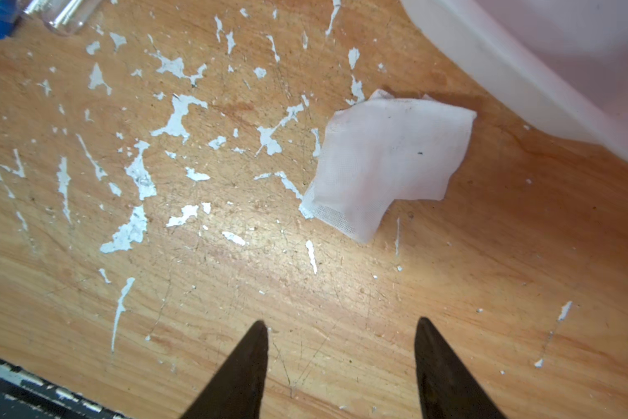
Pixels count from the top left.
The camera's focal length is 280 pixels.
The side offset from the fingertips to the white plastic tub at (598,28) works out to 13 centimetres to the right.
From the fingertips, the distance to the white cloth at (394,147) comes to 9 centimetres.
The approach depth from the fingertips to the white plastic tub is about 9 centimetres.
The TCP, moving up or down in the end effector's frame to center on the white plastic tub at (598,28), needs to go 9 centimetres up.
